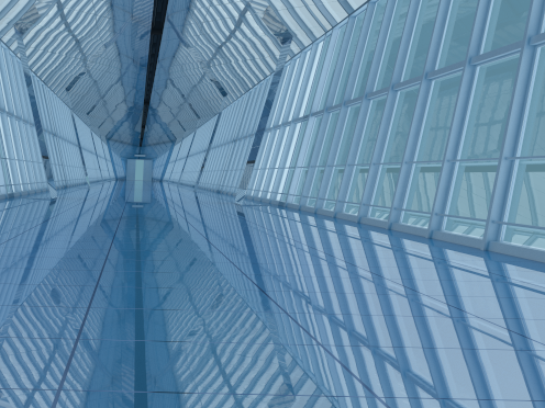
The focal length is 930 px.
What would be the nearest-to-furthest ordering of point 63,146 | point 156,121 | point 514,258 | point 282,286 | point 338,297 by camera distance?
point 338,297, point 282,286, point 514,258, point 63,146, point 156,121

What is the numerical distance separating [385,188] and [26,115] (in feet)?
35.5

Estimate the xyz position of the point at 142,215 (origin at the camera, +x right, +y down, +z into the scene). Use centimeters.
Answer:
(-218, 19, 1665)

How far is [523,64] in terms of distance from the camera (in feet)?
36.1

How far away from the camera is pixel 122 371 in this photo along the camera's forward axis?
3646 millimetres

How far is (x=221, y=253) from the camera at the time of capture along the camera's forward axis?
9.06 meters

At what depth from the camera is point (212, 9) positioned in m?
18.1

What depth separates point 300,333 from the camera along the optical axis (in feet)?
15.3

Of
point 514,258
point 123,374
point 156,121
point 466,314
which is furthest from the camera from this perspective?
point 156,121

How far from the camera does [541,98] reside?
103ft

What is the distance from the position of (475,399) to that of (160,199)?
2522 cm

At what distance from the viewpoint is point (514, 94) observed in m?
11.0

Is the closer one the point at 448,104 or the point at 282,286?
the point at 282,286

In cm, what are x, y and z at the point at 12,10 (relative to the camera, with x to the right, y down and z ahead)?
(-603, -419, 2142)

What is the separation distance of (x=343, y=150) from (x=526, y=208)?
6.25 meters

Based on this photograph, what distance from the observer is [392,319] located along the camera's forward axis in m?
5.27

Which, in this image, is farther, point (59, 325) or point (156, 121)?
point (156, 121)

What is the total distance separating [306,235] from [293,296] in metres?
6.50

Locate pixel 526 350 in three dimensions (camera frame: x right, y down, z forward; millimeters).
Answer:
(1053, 552, 4510)

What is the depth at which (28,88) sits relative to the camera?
2464 centimetres

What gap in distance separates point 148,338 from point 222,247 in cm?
554

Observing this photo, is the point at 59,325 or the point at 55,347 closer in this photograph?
the point at 55,347

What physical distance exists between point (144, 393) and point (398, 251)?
7109 millimetres
